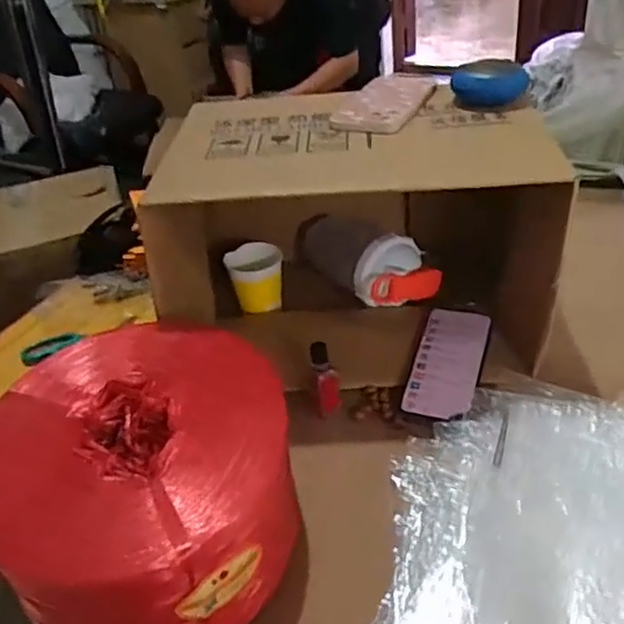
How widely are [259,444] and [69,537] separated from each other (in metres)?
0.176

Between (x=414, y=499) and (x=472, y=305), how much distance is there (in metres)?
0.308

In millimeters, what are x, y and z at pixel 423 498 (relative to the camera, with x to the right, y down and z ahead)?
(101, 169, 593)

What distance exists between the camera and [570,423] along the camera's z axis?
60.1 cm

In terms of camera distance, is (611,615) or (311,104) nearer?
(611,615)

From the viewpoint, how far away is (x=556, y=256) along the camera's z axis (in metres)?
0.629

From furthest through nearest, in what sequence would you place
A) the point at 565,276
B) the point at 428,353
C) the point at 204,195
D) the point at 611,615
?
the point at 565,276
the point at 428,353
the point at 204,195
the point at 611,615

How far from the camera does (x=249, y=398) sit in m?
0.557

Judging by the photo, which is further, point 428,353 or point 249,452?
point 428,353

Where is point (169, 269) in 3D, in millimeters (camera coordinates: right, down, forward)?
(-149, -44, 685)

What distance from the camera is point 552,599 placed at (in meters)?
0.482

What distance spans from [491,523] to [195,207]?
1.438 feet

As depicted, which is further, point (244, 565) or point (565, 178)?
point (565, 178)

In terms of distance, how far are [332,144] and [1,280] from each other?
99.8 centimetres

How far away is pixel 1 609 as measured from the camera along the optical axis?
631mm

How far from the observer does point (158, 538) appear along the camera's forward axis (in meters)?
0.460

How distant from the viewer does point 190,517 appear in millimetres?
471

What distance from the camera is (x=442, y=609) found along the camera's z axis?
1.559ft

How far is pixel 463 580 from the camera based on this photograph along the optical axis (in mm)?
490

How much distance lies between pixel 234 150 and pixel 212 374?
0.807 feet

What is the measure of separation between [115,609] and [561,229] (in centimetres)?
52.4

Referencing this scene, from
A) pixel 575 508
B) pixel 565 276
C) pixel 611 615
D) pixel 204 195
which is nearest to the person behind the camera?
pixel 611 615

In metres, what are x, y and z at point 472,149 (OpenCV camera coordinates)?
(0.160, -0.162, 0.653)
